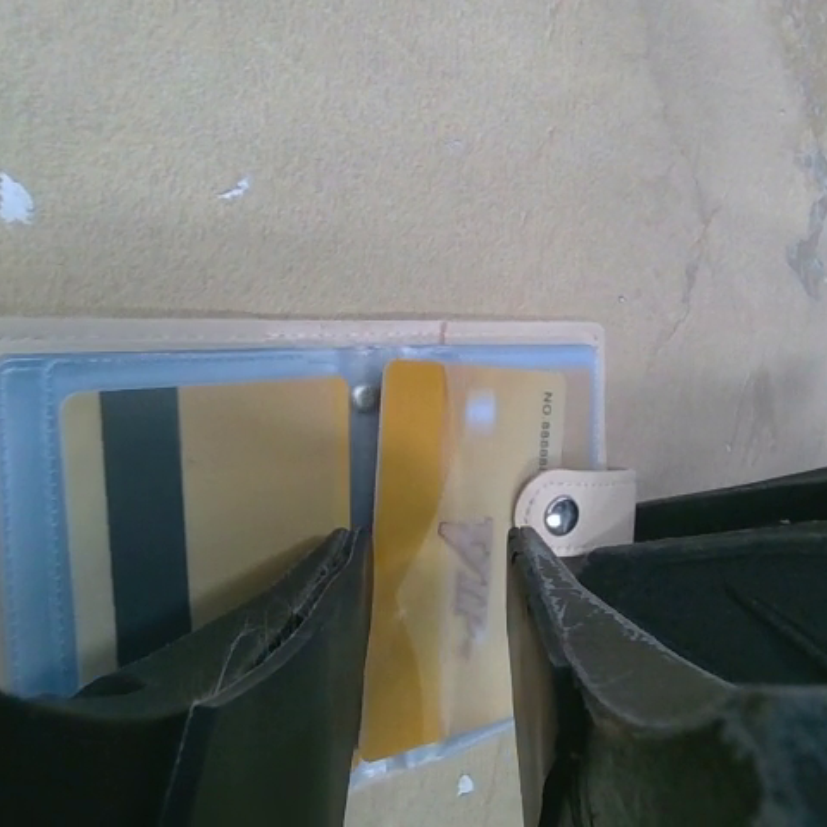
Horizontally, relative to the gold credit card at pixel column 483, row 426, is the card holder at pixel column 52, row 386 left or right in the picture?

Left

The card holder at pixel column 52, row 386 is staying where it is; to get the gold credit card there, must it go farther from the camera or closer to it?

Closer

